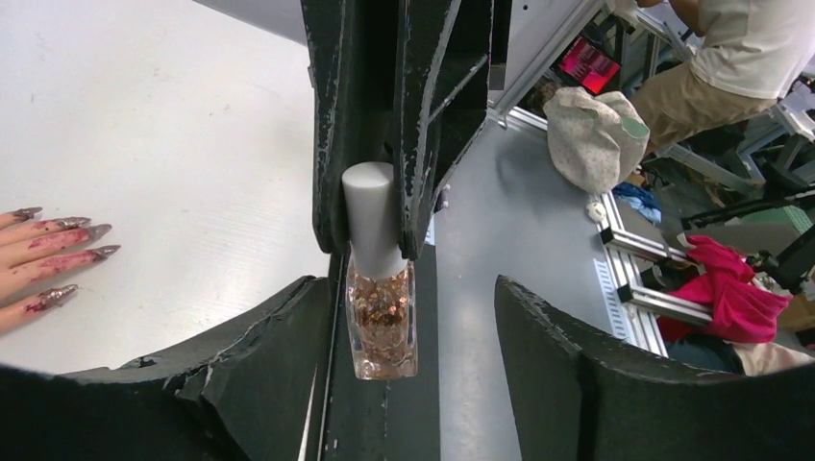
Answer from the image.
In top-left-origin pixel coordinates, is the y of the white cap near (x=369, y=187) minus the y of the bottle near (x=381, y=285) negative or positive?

Negative

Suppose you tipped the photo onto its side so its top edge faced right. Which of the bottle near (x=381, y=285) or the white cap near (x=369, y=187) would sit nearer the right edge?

The white cap

